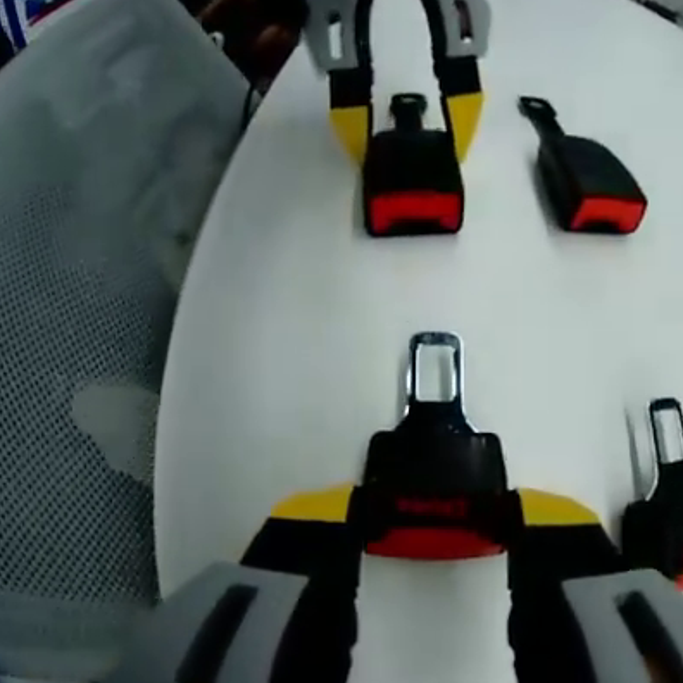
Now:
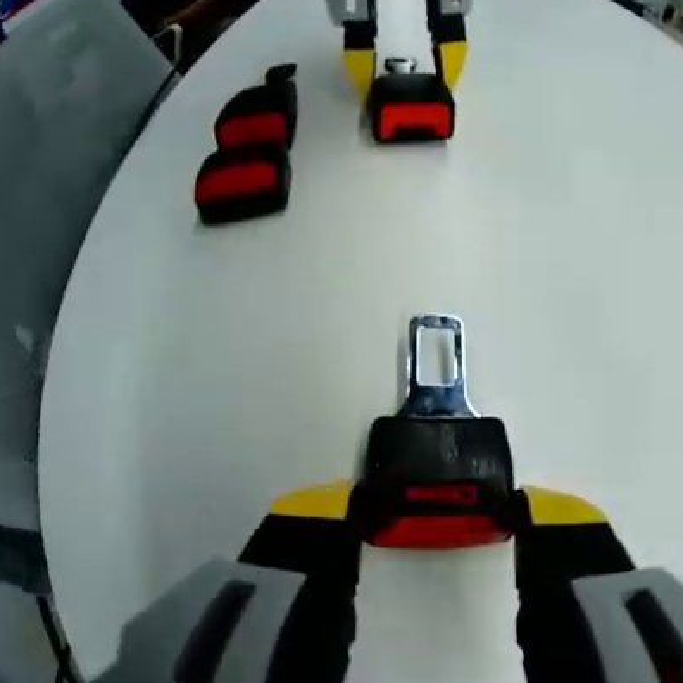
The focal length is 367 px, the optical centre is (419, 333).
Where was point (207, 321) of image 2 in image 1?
hidden
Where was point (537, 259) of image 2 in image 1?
out of view
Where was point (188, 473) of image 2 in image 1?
[415, 644]
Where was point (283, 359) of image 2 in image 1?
hidden
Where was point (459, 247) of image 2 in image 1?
[665, 379]
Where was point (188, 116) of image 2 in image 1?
[293, 155]
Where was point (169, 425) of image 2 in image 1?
[384, 600]
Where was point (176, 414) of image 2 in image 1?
[392, 589]
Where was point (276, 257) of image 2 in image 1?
[492, 396]
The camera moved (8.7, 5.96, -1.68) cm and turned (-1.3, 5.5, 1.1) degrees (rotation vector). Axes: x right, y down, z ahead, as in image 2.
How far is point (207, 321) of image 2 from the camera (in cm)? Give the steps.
Match in image 1: hidden, so can't triangulate
Depth ≈ 15.2 cm
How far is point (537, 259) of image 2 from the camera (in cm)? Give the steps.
Match in image 1: out of view, so can't triangulate
Depth ≈ 18.0 cm
